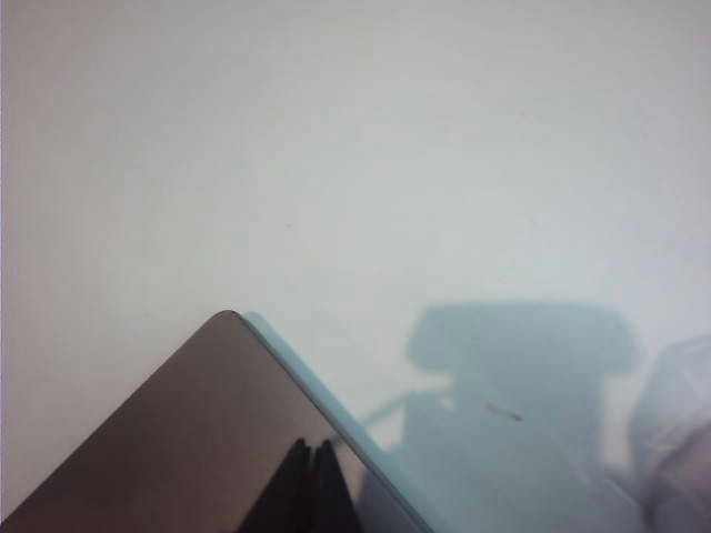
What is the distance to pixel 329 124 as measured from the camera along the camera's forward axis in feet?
0.896

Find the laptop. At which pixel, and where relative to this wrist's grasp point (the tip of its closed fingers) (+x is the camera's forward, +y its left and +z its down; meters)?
(177, 444), offset (0.108, 0.065, 0.035)

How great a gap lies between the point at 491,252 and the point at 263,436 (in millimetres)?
121

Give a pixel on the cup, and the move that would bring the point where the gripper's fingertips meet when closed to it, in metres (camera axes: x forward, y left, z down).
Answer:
[679,433], offset (0.080, -0.119, 0.021)

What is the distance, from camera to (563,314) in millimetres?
201

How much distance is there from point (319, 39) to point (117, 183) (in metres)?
0.148

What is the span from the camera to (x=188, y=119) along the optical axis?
0.308 meters

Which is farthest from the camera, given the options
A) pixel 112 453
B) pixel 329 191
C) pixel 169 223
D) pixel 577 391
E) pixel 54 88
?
pixel 54 88

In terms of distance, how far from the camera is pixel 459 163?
0.789 ft

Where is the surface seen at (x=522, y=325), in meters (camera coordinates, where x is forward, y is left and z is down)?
(0.204, -0.065, 0.025)

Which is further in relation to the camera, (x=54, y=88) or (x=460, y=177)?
(x=54, y=88)

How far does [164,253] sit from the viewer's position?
273 millimetres

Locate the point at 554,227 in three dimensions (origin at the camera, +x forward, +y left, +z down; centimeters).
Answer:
(21.5, -8.2, -1.6)

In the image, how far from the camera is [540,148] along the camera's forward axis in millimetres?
231

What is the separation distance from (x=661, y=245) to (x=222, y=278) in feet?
0.647

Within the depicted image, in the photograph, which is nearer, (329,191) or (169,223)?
(329,191)

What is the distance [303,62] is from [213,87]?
0.196 ft

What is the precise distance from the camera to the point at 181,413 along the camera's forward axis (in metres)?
0.209

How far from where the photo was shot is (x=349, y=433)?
0.207 m
